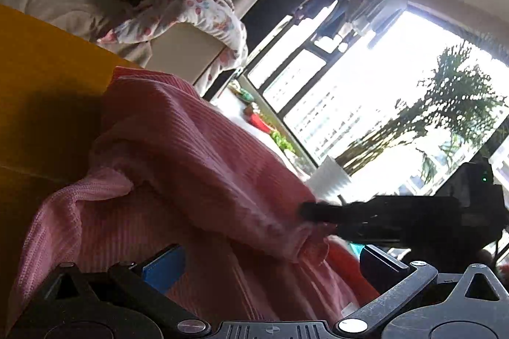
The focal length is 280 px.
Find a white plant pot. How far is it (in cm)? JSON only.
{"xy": [328, 180], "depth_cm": 205.7}
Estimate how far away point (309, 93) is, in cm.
309.1
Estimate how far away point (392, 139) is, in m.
1.978
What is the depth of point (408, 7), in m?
2.185
